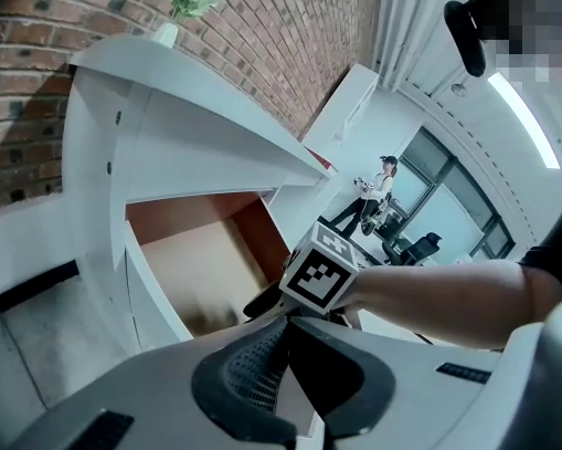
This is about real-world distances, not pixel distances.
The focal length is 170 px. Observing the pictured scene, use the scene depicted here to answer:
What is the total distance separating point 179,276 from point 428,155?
4021 millimetres

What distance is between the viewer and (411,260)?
2222 millimetres

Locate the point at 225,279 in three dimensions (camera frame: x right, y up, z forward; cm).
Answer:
(-11.8, -11.4, 33.3)

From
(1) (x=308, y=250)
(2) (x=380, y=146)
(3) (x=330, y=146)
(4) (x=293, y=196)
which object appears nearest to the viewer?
(1) (x=308, y=250)

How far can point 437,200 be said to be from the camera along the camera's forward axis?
253.5cm

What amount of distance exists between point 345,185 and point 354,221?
0.678 metres

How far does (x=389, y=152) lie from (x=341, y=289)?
325.5 cm

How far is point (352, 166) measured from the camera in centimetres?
271.1

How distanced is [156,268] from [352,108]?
200.5 centimetres

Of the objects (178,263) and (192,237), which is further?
(192,237)

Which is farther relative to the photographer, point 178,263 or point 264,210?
point 264,210

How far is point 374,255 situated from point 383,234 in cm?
50.2

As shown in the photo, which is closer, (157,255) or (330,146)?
(157,255)

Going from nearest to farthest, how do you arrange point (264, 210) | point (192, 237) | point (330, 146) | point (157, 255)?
point (157, 255) < point (192, 237) < point (264, 210) < point (330, 146)

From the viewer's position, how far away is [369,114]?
241.1cm

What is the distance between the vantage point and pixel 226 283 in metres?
0.330

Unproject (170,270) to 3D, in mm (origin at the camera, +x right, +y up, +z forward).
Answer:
(-186, -74, 244)

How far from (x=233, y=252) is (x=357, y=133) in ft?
10.150

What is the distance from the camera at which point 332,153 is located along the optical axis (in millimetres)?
2354

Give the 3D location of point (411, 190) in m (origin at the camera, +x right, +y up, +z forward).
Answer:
(2.544, 0.711, 2.731)

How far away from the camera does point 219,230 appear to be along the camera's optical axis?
37.8 cm

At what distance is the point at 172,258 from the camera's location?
0.258m

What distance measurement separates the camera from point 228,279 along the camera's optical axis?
1.107ft
